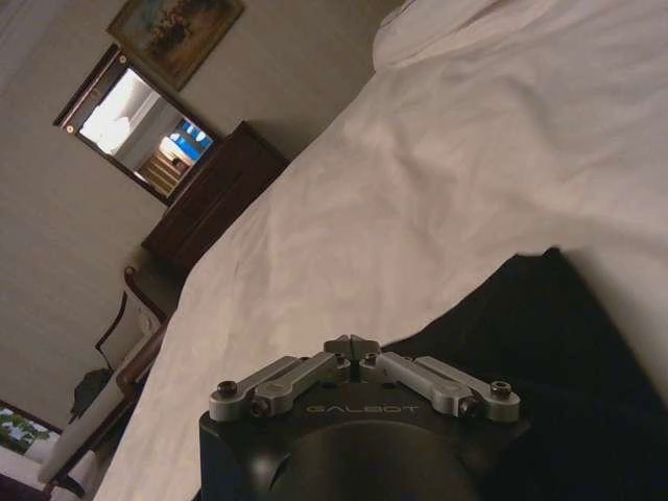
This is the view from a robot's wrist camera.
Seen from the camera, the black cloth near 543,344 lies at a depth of 0.22 m.
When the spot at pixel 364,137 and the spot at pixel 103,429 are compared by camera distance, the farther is the spot at pixel 103,429.
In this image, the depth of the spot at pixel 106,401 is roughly 2.97 m.
